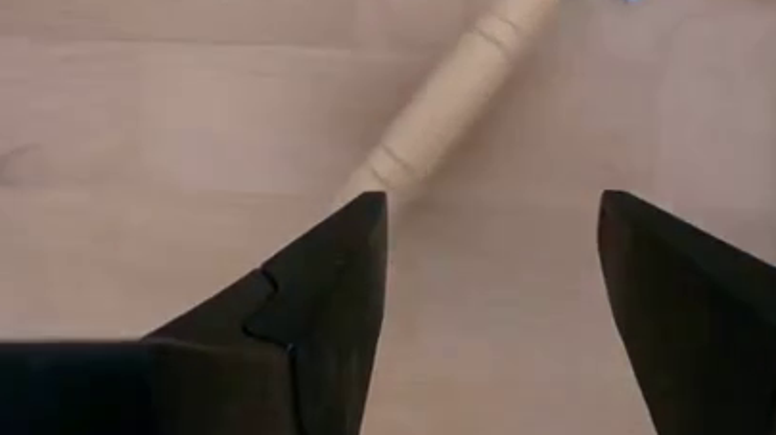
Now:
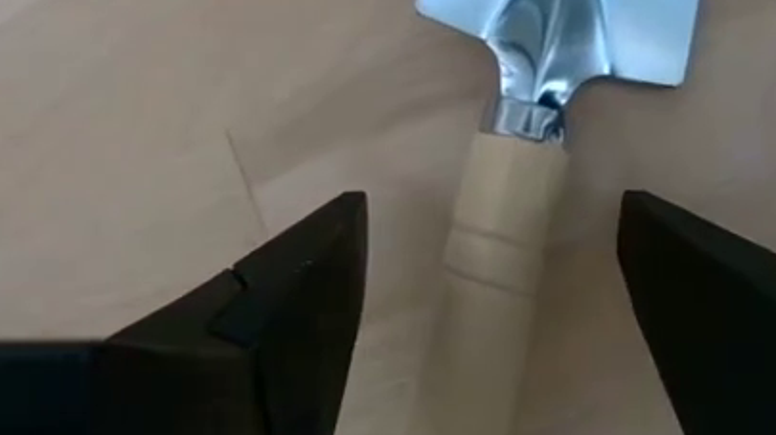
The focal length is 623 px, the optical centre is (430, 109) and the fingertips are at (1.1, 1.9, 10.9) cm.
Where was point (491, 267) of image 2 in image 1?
[498, 40]
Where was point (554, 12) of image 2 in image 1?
out of view
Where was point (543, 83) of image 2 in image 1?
out of view
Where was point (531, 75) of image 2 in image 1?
out of view
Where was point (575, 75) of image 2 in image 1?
out of view
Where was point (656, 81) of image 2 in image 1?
out of view
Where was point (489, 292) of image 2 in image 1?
[493, 49]
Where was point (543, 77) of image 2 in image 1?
out of view
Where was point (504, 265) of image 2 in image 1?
[506, 42]
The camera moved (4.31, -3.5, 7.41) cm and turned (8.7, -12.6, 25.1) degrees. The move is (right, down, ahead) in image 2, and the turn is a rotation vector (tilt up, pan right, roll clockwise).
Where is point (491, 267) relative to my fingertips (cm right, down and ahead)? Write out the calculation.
Same point in image 1: (498, 40)
Lens distortion: small
With the camera's turn undone = (498, 40) rotated by (-8.7, 12.6, -25.1) degrees = (620, 78)
Disparity in y = 78 - 267 = -189 px
Pixels from centre = 78 - 109 = -31 px
Depth = (focal length × move down - pixels from centre × move ahead) / disparity = (623 × (-3.5) - (-31) × 7.41) / (-189) = (-2180.5 - (-229.71)) / (-189) = -1950.79 / (-189) = 10.3 cm
Right of the camera = (x - centre x) × depth / focal length = (491 - 430) × 10.3 / 623 = 1.0 cm
Down from the camera = (y - centre y) × depth / focal length = (267 - 109) × 10.3 / 623 = 2.6 cm
From the fingertips = (right, down, depth) - fingertips = (1.0, 2.6, 10.3) - (1.1, 1.9, 10.9) = (-0.1, 0.7, -0.6) cm
Between the fingers? yes
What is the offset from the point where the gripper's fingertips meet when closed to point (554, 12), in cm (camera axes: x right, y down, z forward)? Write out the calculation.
Same point in image 1: out of view, so can't triangulate
Depth by eye ≈ 10.7 cm
Right of the camera = (x - centre x) × depth / focal length = (554 - 430) × 10.7 / 623 = 2.1 cm
Down from the camera = (y - centre y) × depth / focal length = (12 - 109) × 10.7 / 623 = -1.7 cm
From the fingertips = (right, down, depth) - fingertips = (2.1, -1.7, 10.7) - (1.1, 1.9, 10.9) = (1.0, -3.6, -0.2) cm
Between the fingers? no
